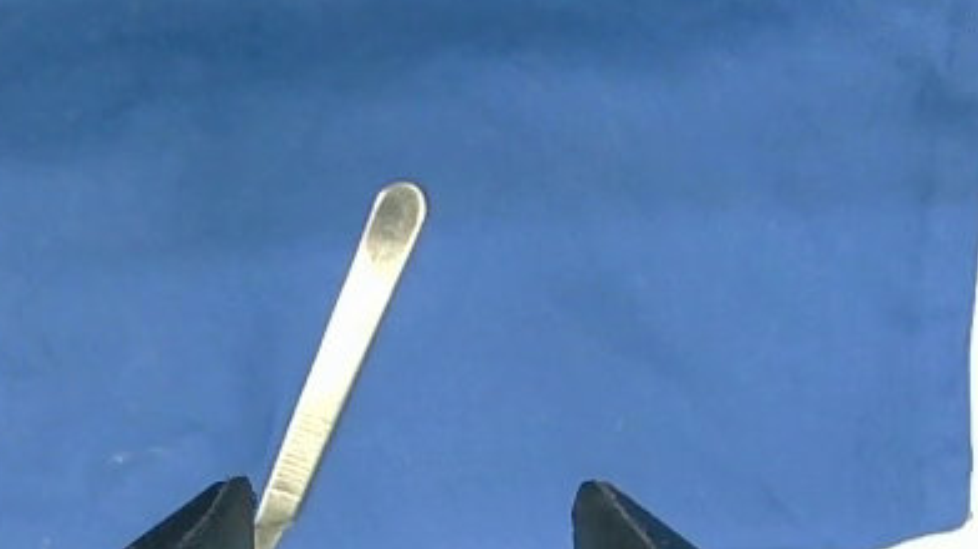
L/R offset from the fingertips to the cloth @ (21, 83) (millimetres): 75 to the left
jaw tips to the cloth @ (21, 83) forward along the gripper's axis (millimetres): 81
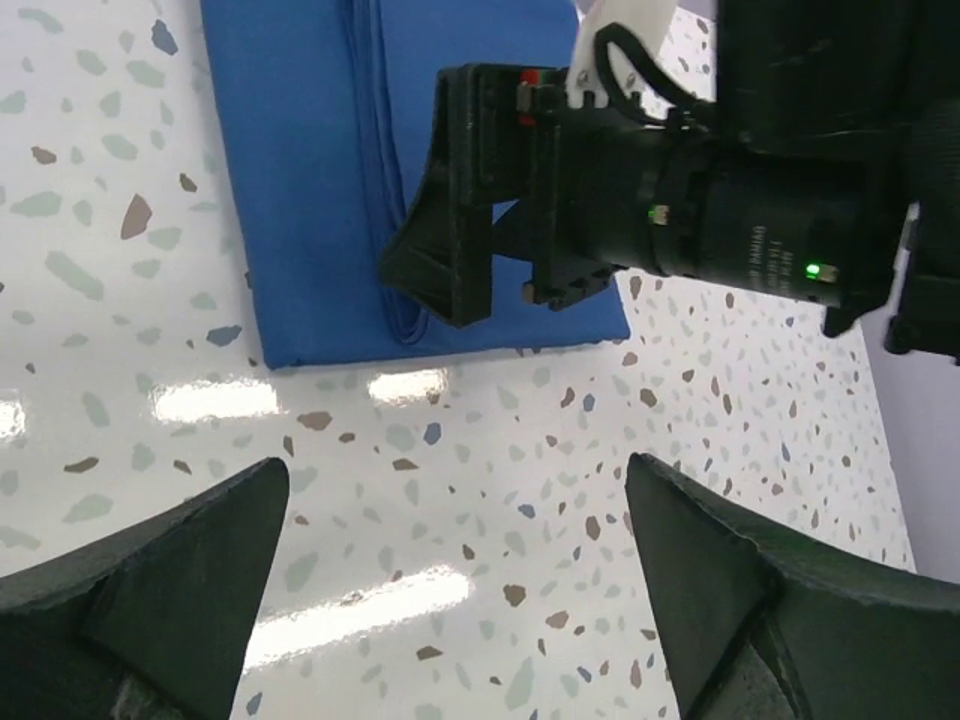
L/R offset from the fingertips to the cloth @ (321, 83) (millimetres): 94 to the left
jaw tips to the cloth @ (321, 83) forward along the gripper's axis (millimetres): 290
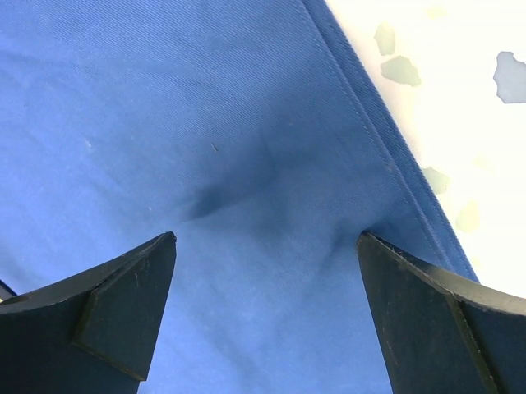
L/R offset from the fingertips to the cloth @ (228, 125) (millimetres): 16 to the left
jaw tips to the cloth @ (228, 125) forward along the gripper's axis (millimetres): 33
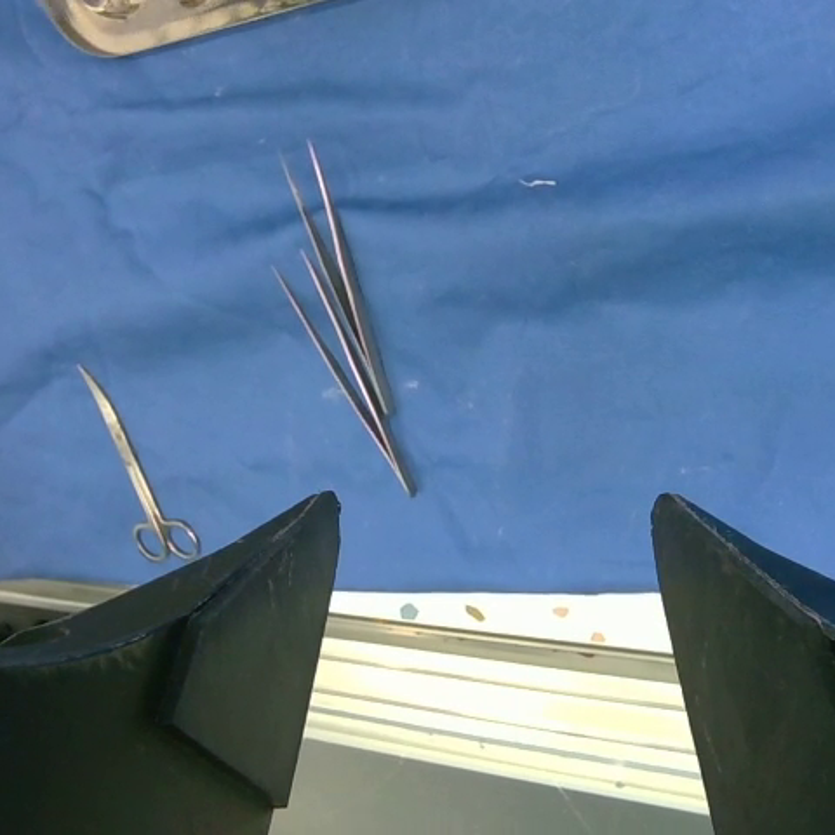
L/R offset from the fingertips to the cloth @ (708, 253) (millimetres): 80 to the right
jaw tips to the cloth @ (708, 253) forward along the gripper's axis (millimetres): 135
